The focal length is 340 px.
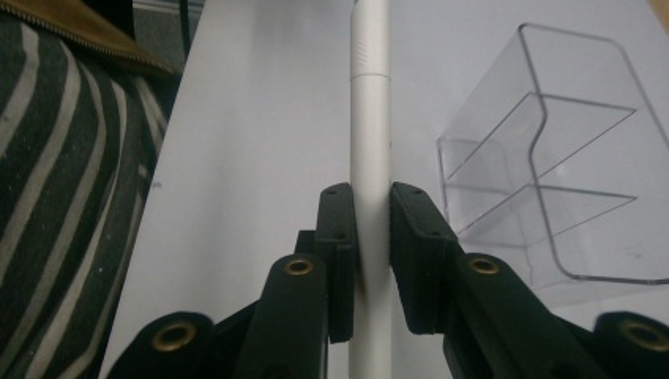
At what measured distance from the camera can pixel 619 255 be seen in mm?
171

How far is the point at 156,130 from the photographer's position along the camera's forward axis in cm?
28.1

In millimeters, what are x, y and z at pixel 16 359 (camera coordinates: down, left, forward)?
(84, 157, 169)

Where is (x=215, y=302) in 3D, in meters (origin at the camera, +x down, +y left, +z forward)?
(0.061, 0.064, 0.185)

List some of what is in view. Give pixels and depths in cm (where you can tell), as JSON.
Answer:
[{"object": "striped garment", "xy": [54, 172], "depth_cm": 19.8}, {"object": "pen", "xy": [371, 142], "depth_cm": 8.9}, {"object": "organiser", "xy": [545, 182]}]

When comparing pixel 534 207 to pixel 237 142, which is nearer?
pixel 534 207

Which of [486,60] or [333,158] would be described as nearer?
[333,158]

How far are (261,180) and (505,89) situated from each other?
0.504 ft

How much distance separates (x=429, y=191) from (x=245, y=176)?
5.03 inches

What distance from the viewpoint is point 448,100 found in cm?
29.0

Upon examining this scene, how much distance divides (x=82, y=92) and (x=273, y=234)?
0.161 meters

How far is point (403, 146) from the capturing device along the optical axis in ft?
0.847

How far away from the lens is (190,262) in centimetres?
19.1

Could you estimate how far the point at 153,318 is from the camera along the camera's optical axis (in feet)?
0.574

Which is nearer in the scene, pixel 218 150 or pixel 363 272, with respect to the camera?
pixel 363 272

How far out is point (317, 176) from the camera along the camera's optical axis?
0.232m

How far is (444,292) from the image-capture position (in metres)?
0.072

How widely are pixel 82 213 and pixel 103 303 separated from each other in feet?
0.184
